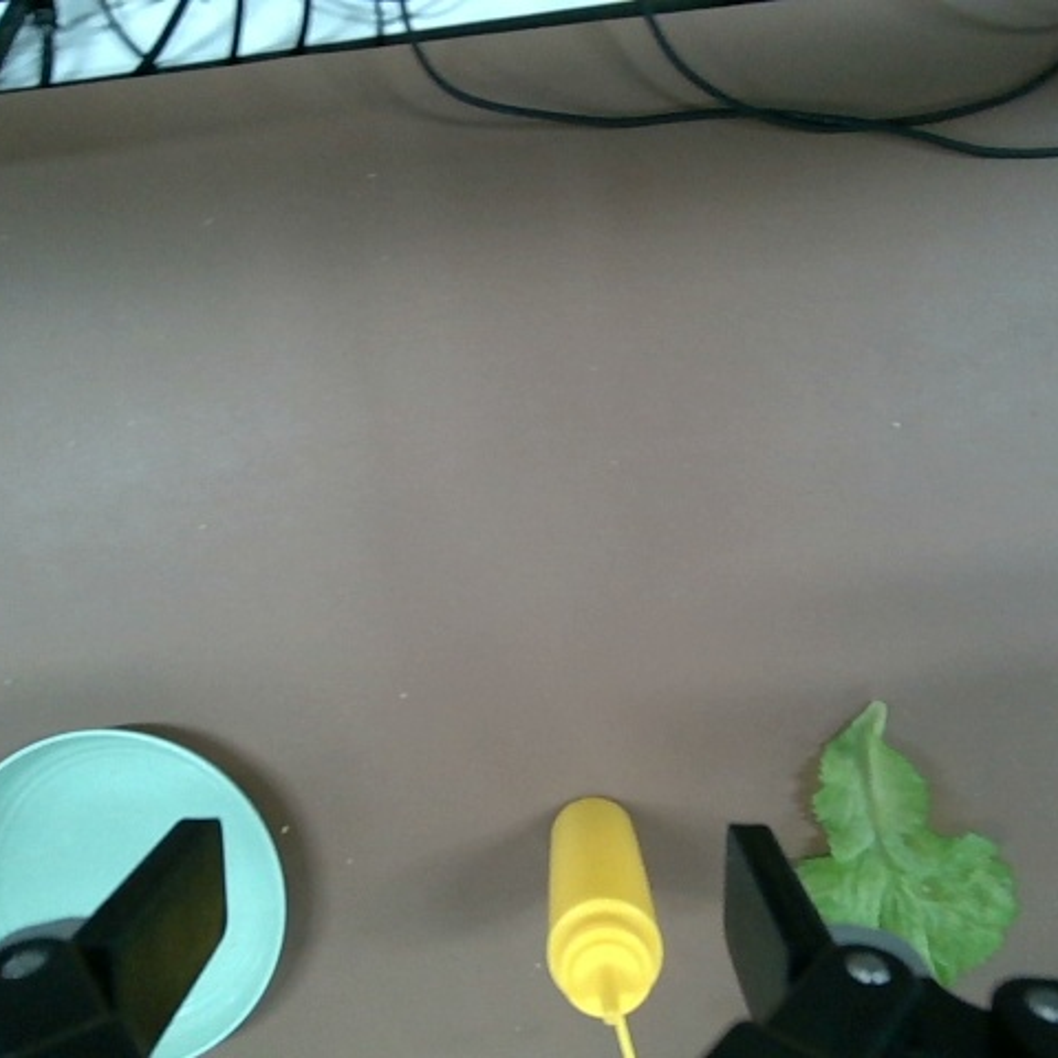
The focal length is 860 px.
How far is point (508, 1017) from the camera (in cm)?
49.7
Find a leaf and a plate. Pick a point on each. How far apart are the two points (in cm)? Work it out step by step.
Leaf: at (918, 882), depth ≈ 47.2 cm
Plate: at (51, 832), depth ≈ 49.3 cm
Offset in the image plane ≈ 49.6 cm
Depth offset = 49.3 - 47.2 = 2.1 cm
Total distance = √(offset in the image plane² + depth offset²) = √(49.6² + 2.1²) = 49.6 cm
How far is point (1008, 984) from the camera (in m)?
0.10
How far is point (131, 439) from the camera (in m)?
0.49
